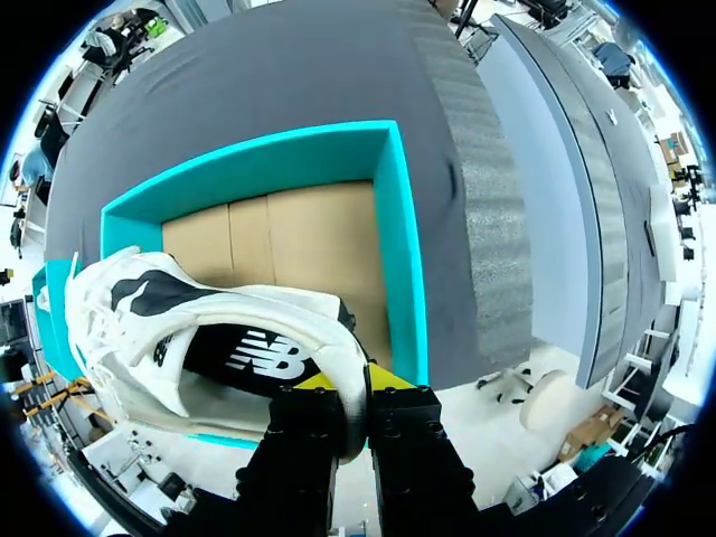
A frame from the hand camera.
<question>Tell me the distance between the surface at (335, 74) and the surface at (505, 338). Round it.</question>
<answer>About 0.54m.</answer>
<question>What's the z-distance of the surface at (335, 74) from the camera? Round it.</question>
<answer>I'd say 0.30m.</answer>
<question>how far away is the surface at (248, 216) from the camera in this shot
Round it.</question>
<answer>It's about 0.30m away.</answer>
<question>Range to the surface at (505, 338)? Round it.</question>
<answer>That's 0.33m.</answer>
